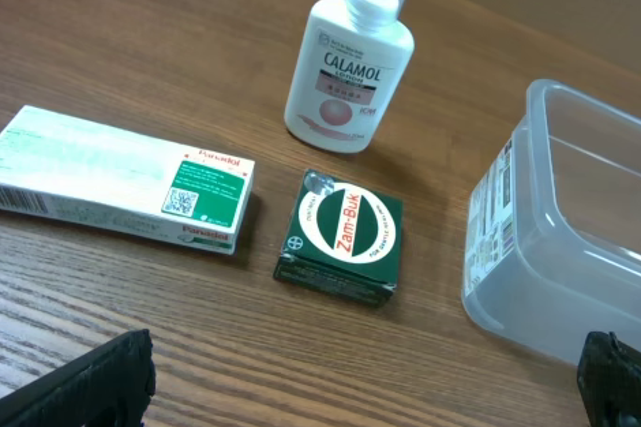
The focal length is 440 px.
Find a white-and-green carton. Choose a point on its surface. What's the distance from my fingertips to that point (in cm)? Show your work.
Where the fingertips would meet: at (364, 353), depth ≈ 9.5 cm
White-and-green carton: at (66, 168), depth ≈ 20.8 cm
Forward = object depth − fingertip depth = 20.8 − 9.5 = 11.3 cm
Right of the fingertips ≈ -14.2 cm
Down from the fingertips ≈ -4.7 cm
Distance = √(forward² + right² + down²) = √(11.3² + (-14.2)² + (-4.7)²) = 18.7 cm
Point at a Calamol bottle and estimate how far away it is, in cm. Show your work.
Position in the image: (358, 44)
Edges: (304, 35), (407, 63)
Apparent span = √((407 − 304)² + (63 − 35)²) = 107 px
Physical span ≈ 6.1 cm
Distance from the camera = focal length × physical span / apparent span = 440 × 6.1 / 107 = 25.1 cm
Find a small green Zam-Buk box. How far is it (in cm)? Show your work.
Position in the image: (343, 243)
Edges: (290, 223), (399, 256)
Apparent span = √((399 − 290)² + (256 − 223)²) = 114 px
Physical span ≈ 6.0 cm
Distance from the camera = focal length × physical span / apparent span = 440 × 6.0 / 114 = 23.2 cm
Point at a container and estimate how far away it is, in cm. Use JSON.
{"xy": [636, 238], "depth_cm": 33.3}
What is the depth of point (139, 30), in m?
0.326
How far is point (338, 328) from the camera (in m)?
0.232
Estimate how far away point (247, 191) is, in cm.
23.3
